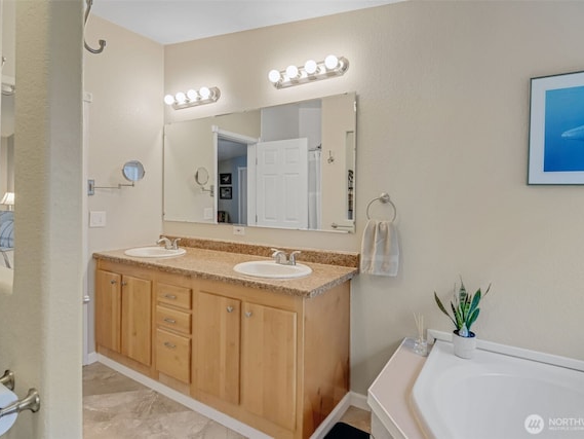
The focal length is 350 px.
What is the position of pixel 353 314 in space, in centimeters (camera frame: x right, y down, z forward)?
(39, 60, 223)

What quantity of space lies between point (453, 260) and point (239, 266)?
125 cm

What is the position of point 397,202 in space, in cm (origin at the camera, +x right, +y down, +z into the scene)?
(64, -10, 211)

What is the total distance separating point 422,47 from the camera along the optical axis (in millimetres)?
2015

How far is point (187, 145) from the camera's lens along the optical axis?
9.89 ft

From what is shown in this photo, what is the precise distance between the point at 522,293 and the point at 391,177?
3.01ft

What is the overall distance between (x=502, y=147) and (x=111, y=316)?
9.10ft

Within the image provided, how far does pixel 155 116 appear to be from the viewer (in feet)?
10.0

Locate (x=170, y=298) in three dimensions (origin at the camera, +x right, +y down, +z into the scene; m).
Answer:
(-0.77, 0.50, 2.22)

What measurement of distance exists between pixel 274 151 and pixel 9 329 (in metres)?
1.98

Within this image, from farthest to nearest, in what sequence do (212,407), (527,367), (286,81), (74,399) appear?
1. (286,81)
2. (212,407)
3. (527,367)
4. (74,399)

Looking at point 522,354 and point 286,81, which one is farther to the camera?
point 286,81

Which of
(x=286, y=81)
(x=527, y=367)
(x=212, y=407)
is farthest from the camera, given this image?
(x=286, y=81)

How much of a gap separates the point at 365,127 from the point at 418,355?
4.44 feet

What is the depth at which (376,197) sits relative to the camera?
85.5 inches

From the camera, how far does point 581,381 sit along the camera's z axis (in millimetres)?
1580

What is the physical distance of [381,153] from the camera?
2151mm

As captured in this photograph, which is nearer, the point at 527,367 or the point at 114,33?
the point at 527,367

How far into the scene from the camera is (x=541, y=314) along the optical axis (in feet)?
5.75

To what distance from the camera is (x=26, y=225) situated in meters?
0.67

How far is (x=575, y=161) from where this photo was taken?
1649 mm

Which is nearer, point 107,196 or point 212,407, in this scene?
point 212,407

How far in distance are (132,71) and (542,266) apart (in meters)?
3.12
